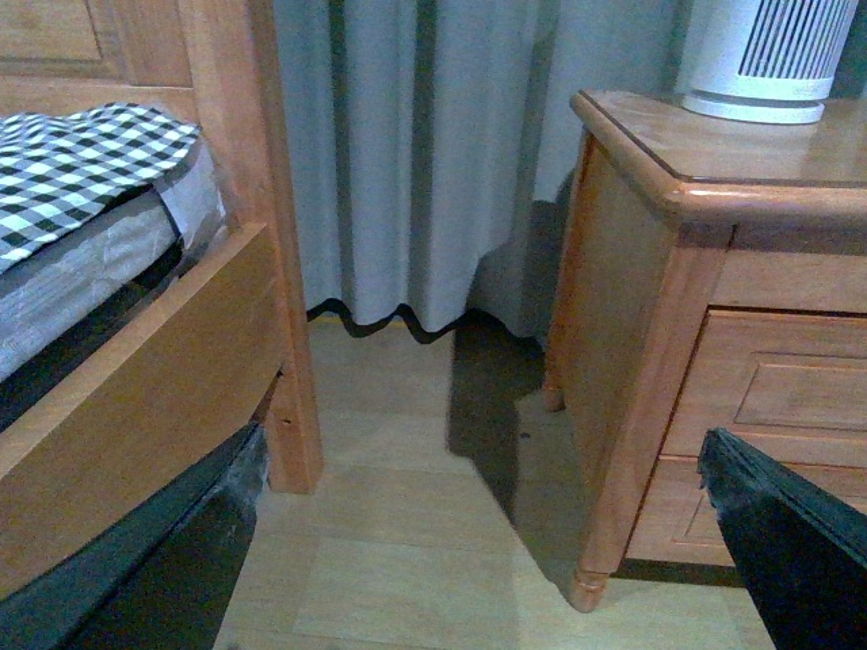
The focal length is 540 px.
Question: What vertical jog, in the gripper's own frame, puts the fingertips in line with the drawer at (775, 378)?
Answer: down: 16.8 cm

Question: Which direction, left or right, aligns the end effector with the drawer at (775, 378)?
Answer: right

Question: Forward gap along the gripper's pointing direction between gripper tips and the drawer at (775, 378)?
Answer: about 26.3 cm

